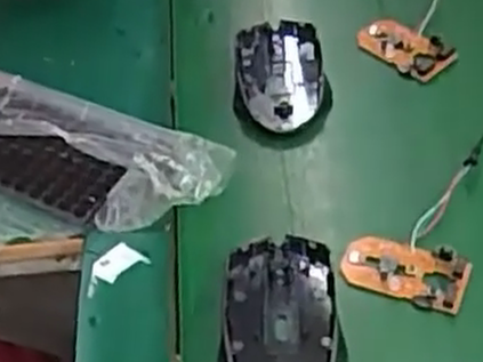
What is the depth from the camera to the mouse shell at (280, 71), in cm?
63.2
